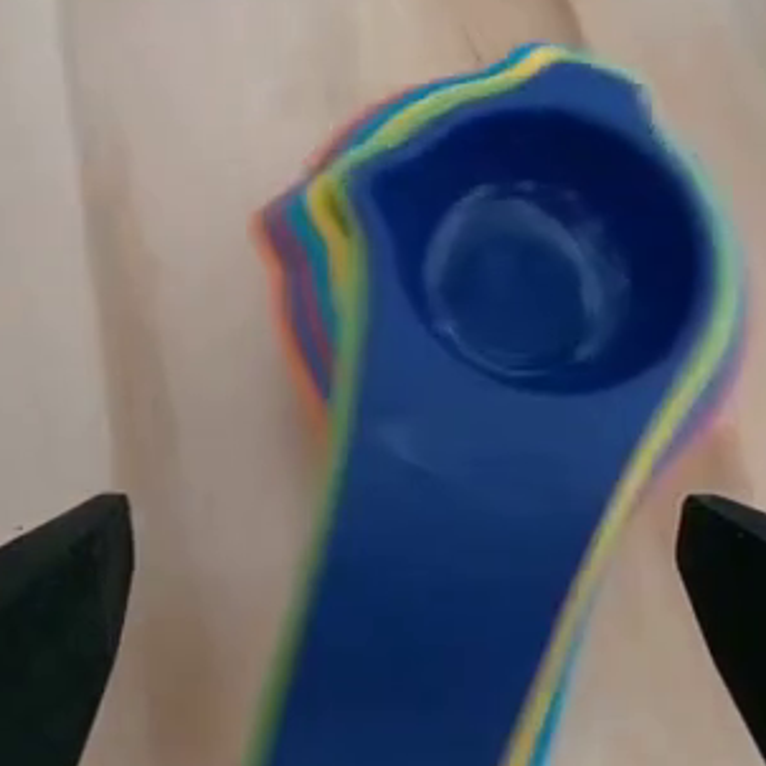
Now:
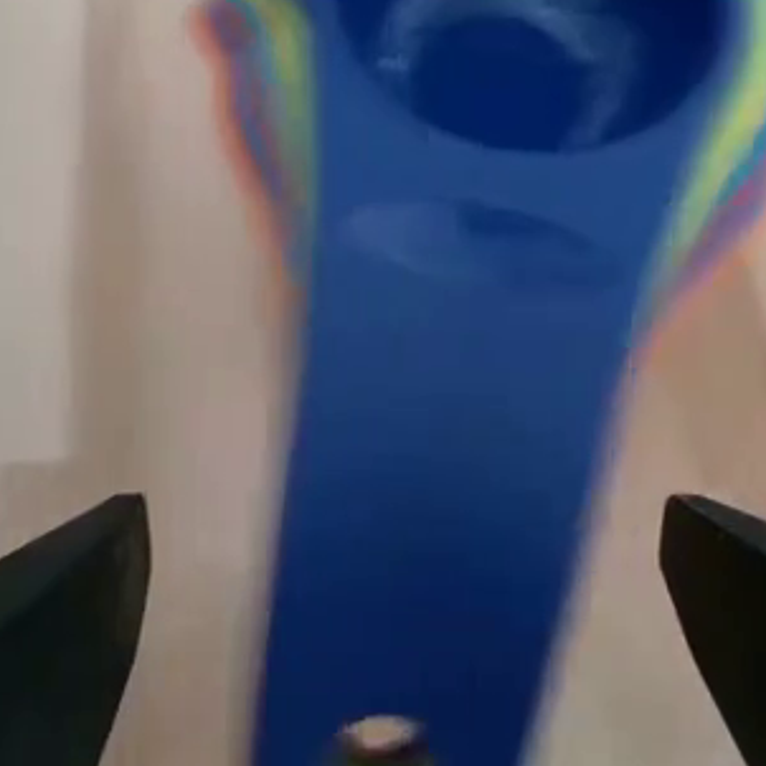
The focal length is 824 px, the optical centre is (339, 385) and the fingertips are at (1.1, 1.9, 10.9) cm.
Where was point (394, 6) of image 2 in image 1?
[438, 230]
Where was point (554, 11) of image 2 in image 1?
[566, 235]
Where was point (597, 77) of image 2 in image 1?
[598, 294]
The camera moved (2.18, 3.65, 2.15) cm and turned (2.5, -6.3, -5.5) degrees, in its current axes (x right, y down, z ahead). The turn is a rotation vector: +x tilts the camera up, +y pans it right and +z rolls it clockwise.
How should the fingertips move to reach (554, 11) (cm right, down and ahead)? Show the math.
Same point in image 1: (566, 235)
Lens distortion: small
Corrected for the turn = (566, 235) rotated by (-2.5, 6.3, 5.5) degrees = (677, 294)
Disparity in y = 294 - 11 = 283 px
Pixels from centre = 294 - 385 = -91 px
Depth = (focal length * move down - pixels from centre * move ahead) / disparity = (824 * 3.65 - (-91) * 2.15) / 283 = (3007.6 - (-195.65)) / 283 = 3203.25 / 283 = 11.3 cm
Right of the camera = (x - centre x) * depth / focal length = (554 - 339) * 11.3 / 824 = 2.9 cm
Down from the camera = (y - centre y) * depth / focal length = (11 - 385) * 11.3 / 824 = -5.1 cm
Offset = (right, down, depth) - fingertips = (2.9, -5.1, 11.3) - (1.1, 1.9, 10.9) = (1.8, -7.0, 0.4) cm
Between the fingers? no
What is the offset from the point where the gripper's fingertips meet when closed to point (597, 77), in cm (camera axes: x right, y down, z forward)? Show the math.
Same point in image 1: (598, 294)
Lens distortion: small
Corrected for the turn = (598, 294) rotated by (-2.5, 6.3, 5.5) degrees = (707, 358)
Disparity in y = 358 - 77 = 281 px
Pixels from centre = 358 - 385 = -27 px
Depth = (focal length * move down - pixels from centre * move ahead) / disparity = (824 * 3.65 - (-27) * 2.15) / 281 = (3007.6 - (-58.05)) / 281 = 3065.65 / 281 = 10.9 cm
Right of the camera = (x - centre x) * depth / focal length = (597 - 339) * 10.9 / 824 = 3.4 cm
Down from the camera = (y - centre y) * depth / focal length = (77 - 385) * 10.9 / 824 = -4.1 cm
Offset = (right, down, depth) - fingertips = (3.4, -4.1, 10.9) - (1.1, 1.9, 10.9) = (2.3, -6.0, 0.0) cm
Between the fingers? no
